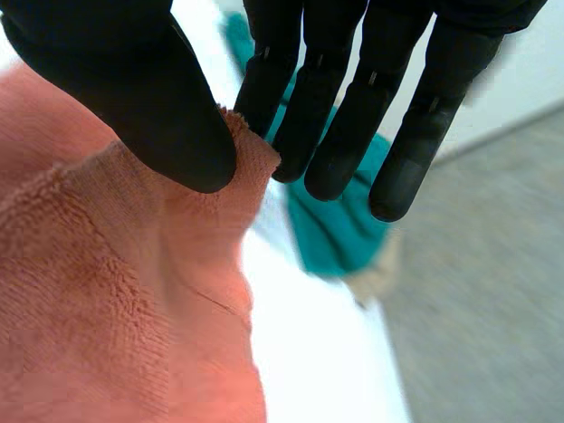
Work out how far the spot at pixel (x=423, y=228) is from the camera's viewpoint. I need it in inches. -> About 31.7 in.
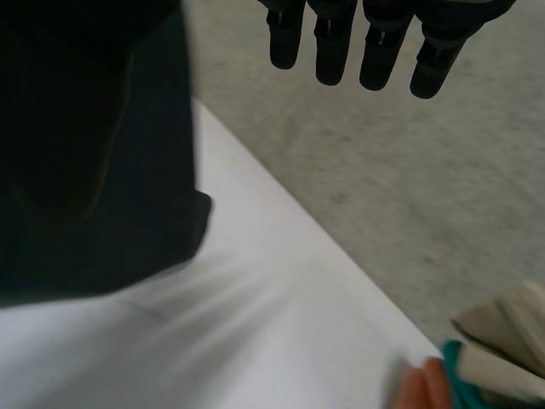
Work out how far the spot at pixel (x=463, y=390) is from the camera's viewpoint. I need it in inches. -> About 11.7 in.
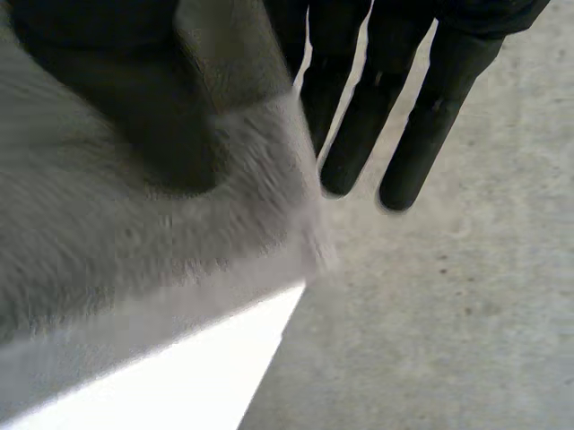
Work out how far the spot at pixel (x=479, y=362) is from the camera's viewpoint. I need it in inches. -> About 21.9 in.
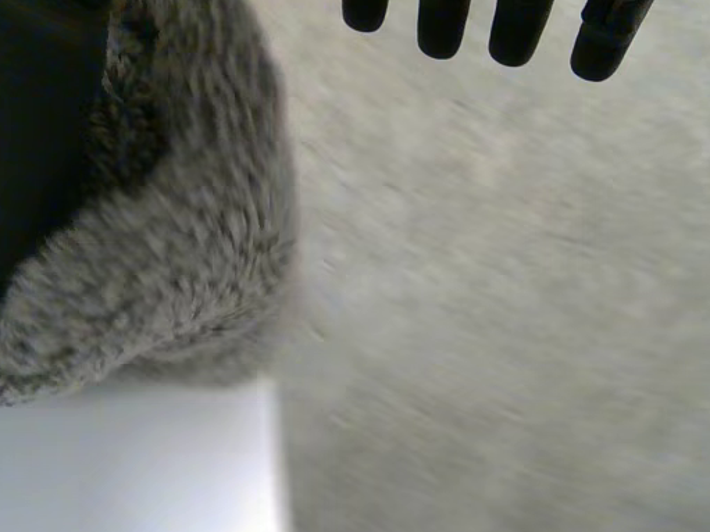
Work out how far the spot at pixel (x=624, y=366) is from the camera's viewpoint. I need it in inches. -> About 27.0 in.
